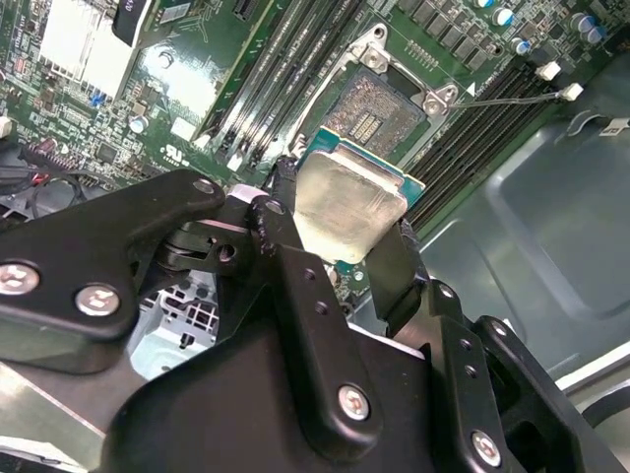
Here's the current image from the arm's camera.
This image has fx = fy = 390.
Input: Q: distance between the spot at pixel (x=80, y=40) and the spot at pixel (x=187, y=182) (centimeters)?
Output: 17.4cm
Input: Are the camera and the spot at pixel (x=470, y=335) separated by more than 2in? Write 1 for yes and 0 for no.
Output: 1
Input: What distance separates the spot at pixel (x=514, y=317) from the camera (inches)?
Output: 7.8in
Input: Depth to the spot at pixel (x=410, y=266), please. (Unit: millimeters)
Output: 131mm
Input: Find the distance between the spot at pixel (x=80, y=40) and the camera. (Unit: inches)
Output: 8.4in
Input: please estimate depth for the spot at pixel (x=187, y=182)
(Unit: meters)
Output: 0.102m
